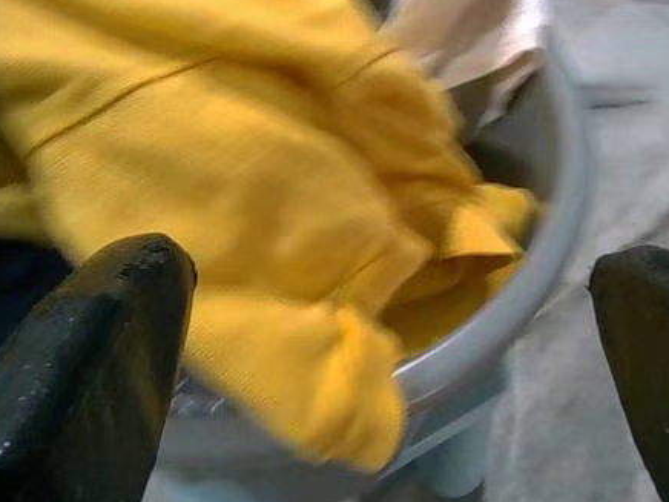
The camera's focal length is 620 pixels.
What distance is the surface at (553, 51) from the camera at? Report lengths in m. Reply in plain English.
The surface at (553, 51) has a depth from the camera of 0.307 m.
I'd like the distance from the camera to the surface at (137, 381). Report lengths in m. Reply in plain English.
From the viewpoint of this photo, the surface at (137, 381) is 0.079 m away.
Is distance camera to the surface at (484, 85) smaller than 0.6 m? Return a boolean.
True
